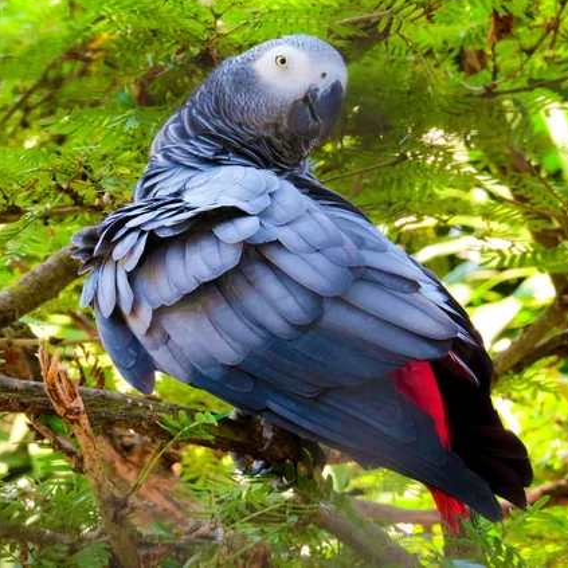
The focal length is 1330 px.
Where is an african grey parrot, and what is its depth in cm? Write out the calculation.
Position in the image: (296, 289)
Opposite edges: (159, 136), (497, 518)
Apparent size = sqrt((497 - 159)^2 + (518 - 136)^2) = 510 px
Real size: about 27.0 cm
Depth = focal length * real size / apparent size = 1330 * 27.0 / 510 = 70.4 cm
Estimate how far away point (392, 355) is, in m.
0.664
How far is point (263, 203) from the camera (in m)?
0.714
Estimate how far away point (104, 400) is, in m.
0.661
